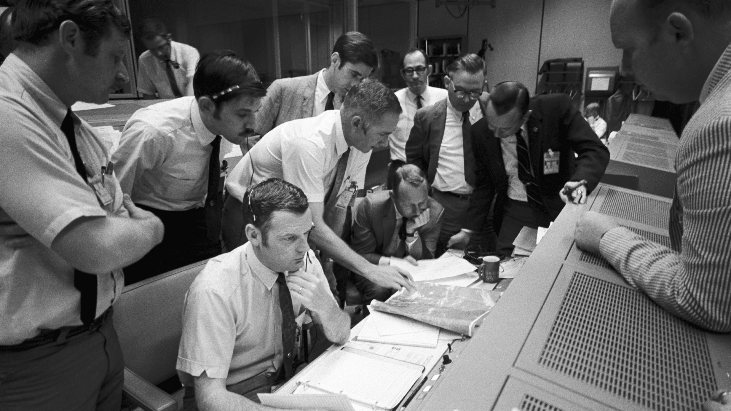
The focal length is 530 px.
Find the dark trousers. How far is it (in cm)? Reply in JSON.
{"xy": [238, 389], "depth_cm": 161.6}
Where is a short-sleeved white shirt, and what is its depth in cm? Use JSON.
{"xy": [235, 317], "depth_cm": 162.4}
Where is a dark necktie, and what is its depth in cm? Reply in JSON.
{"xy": [81, 277], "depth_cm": 128.2}
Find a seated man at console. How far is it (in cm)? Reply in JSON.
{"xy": [255, 306], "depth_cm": 166.7}
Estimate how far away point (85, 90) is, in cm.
126.6
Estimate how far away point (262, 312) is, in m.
1.681
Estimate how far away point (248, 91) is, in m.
1.825
